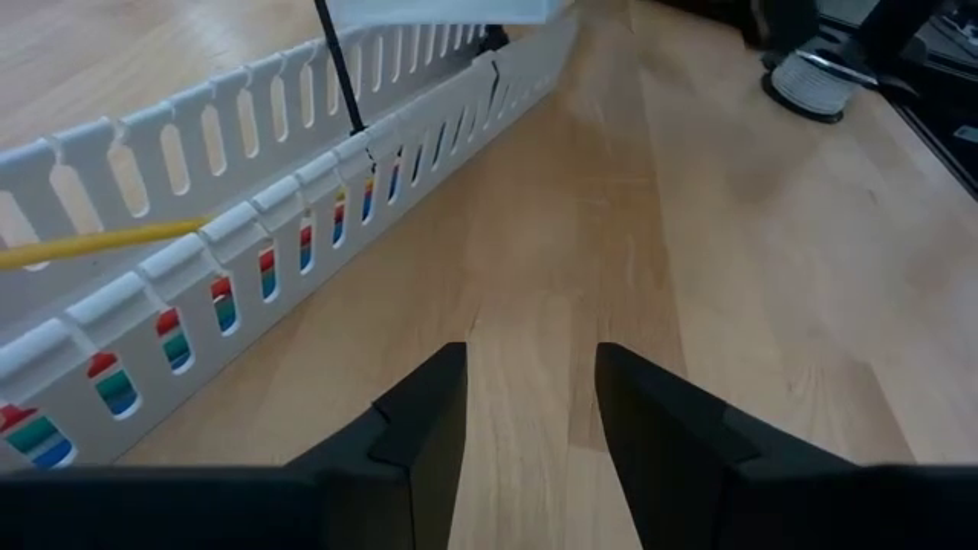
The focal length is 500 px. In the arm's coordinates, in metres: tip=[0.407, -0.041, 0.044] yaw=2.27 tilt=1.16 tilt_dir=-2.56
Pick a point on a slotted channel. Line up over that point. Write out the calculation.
Slotted channel: at (229, 229)
Going straight down, the gripper lands at: (488, 454)
Offset right in the image: about -0.072 m
Offset up in the image: about 0.021 m
Image right, in the arm's axes = (cos(yaw), sin(yaw)) = (cos(2.27), sin(2.27)) = (-0.644, 0.765)
Image up, in the arm's axes = (-sin(yaw), cos(yaw)) = (-0.765, -0.644)
Move = offset right * image right + offset up * image up = -0.072 * (-0.644, 0.765) + 0.021 * (-0.765, -0.644) = (0.030, -0.069) m
New position = tip + move = (0.407, -0.041) + (0.030, -0.069) = (0.437, -0.110) m
Length of the move = sqrt(0.030^2 + (-0.069)^2) = 0.075 m
Lined up before moving (within 0.02 m)? 0.075 >= 0.02, so no
